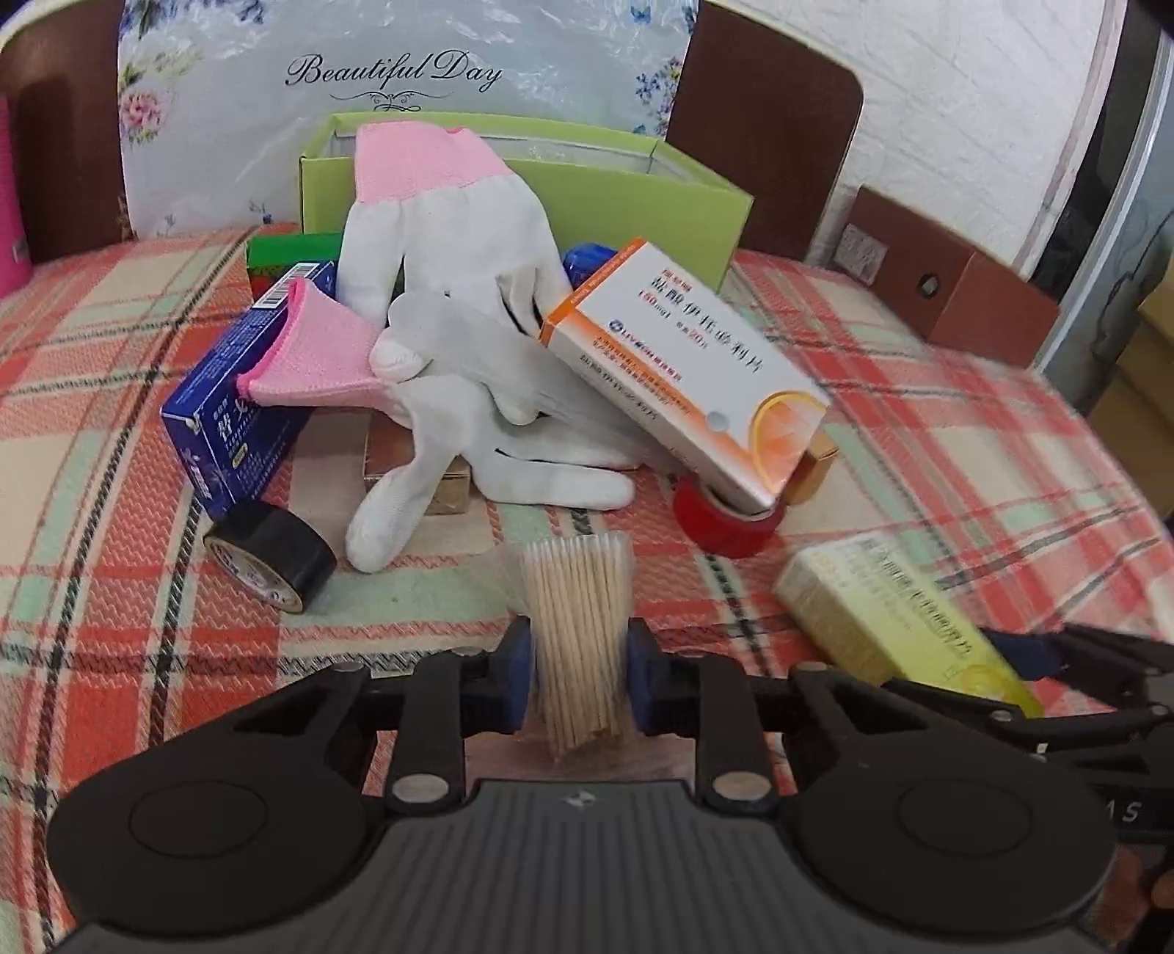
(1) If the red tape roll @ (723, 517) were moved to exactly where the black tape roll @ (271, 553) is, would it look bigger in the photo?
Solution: yes
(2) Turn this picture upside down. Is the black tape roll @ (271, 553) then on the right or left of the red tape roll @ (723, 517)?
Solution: right
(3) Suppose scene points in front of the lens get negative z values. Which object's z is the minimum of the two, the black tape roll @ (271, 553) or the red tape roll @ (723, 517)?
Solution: the red tape roll
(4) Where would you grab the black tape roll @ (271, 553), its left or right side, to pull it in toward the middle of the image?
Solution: right
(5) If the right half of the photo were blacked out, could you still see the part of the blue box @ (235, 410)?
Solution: yes
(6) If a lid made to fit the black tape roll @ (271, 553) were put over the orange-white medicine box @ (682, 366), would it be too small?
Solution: yes
